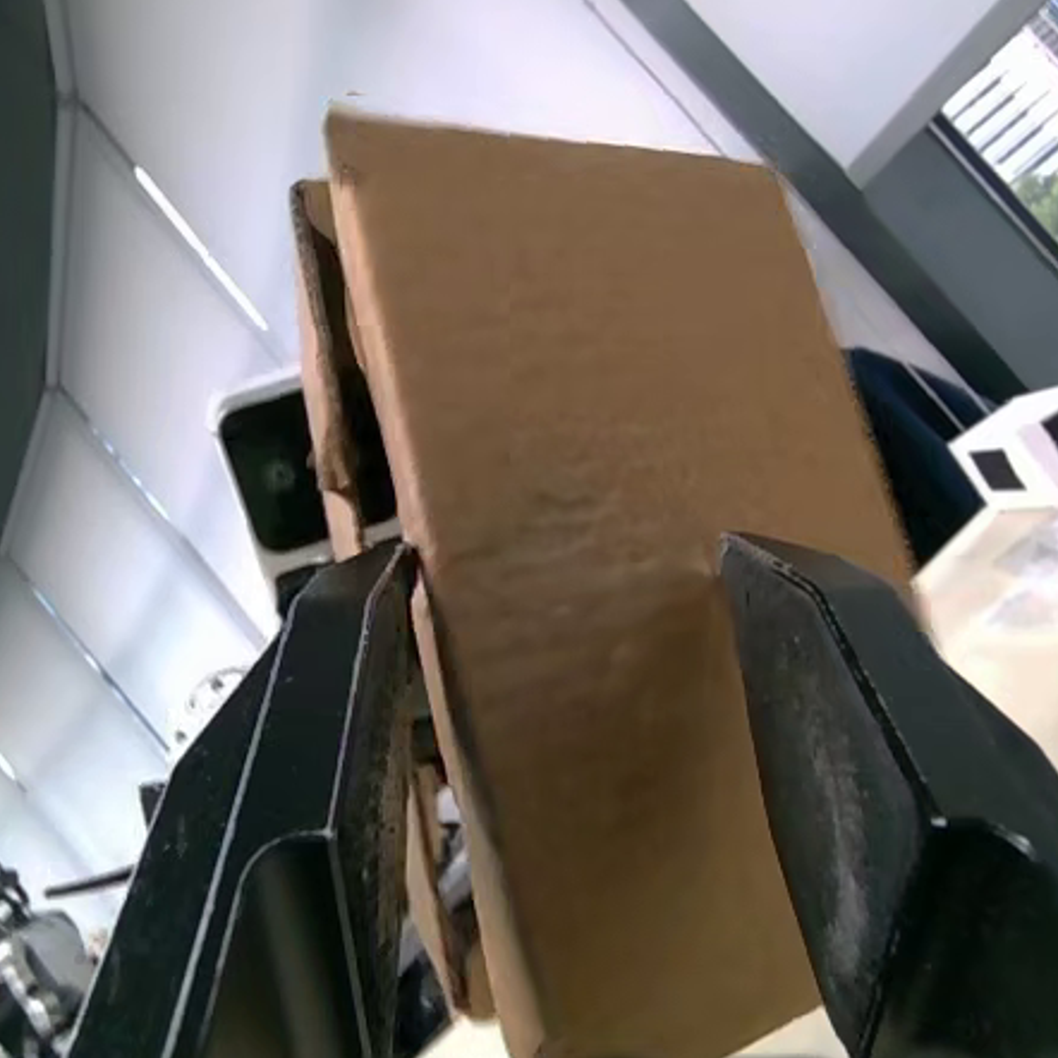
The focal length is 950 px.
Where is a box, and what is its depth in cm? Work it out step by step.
Pixel: (582, 331)
Edges: (479, 132), (784, 1020)
Span in the image = √((784 − 479)² + (1020 − 132)²) = 939 px
Physical span ≈ 10.3 cm
Distance = focal length × physical span ÷ span in the image = 950 × 10.3 ÷ 939 = 10.4 cm
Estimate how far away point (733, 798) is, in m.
0.100
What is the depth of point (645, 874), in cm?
9.5
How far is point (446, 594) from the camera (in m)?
0.095
